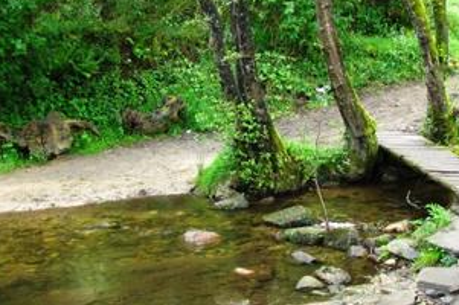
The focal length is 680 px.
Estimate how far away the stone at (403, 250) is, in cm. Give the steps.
Endpoints: (385, 245), (417, 256)
Actual size ~ 39.6 cm
Apparent size = sqrt((417 - 385)**2 + (256 - 245)**2) = 34 px
Distance = focal length * actual size / apparent size = 680 * 39.6 / 34 = 792.0 cm
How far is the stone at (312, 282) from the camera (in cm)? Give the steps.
Endpoints: (295, 285), (325, 285)
Actual size ~ 32.6 cm
Apparent size = 325 - 295 = 30 px
Distance = focal length * actual size / apparent size = 680 * 32.6 / 30 = 738.9 cm
